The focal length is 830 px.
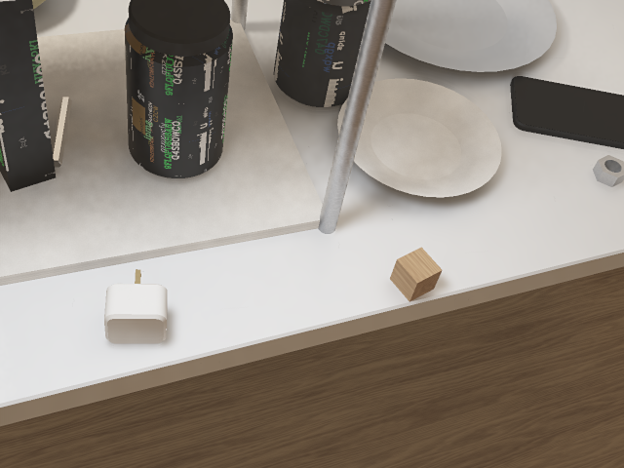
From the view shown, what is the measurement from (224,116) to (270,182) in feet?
0.231

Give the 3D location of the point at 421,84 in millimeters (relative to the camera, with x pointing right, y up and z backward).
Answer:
(106, 145, -807)

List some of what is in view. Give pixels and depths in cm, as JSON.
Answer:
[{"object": "plug", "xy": [136, 313], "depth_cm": 57.5}, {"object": "plate", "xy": [426, 139], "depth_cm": 77.9}, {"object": "block", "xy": [415, 274], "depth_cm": 64.7}]

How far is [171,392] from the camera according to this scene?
160.8cm

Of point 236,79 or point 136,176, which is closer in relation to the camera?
point 136,176

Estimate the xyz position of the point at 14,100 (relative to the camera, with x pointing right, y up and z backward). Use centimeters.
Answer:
(-21.3, 9.5, -59.5)

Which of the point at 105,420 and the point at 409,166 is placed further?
the point at 105,420

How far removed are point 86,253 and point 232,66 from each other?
10.04 inches

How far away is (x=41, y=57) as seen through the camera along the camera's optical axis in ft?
2.503

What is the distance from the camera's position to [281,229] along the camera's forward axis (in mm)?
680

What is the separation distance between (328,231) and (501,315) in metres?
1.233

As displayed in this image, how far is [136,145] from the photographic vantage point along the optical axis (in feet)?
2.215

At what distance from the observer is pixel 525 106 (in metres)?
0.824

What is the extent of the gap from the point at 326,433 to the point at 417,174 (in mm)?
961

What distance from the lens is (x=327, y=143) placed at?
762mm

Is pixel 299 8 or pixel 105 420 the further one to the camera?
pixel 105 420

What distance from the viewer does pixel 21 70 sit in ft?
1.900

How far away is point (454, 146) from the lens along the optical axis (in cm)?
77.9
